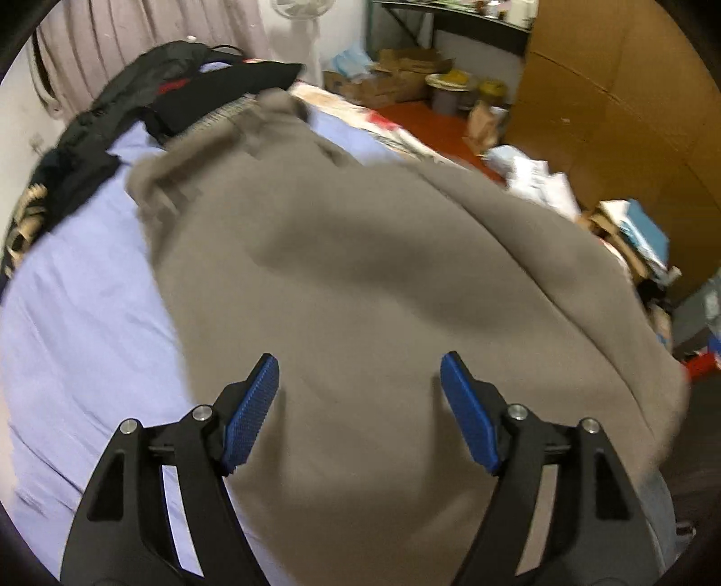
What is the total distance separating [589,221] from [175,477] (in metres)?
1.205

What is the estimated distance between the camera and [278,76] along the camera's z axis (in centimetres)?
42.6

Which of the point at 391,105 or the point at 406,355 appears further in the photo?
the point at 391,105

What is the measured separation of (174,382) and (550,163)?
1422mm

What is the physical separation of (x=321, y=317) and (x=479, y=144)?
1.360 metres

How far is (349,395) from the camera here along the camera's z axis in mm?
153

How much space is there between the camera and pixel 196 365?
182 millimetres

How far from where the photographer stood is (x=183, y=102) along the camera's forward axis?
37.5 cm

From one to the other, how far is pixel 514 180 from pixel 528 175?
9.1 centimetres

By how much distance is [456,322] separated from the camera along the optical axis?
0.162 metres

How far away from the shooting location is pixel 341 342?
16.9 cm

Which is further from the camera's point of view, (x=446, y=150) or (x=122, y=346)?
(x=446, y=150)

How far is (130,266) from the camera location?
0.253 meters

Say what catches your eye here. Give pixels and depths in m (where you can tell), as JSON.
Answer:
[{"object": "bed", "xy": [81, 325]}, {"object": "garment", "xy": [361, 280], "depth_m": 0.182}]

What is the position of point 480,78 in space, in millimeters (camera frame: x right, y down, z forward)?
(810, -1412, 1304)

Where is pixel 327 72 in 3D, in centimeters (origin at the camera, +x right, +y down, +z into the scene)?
(-19.6, -138.1, 134.7)

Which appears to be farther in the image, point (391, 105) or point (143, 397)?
point (391, 105)

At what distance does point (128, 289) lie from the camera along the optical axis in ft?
0.785
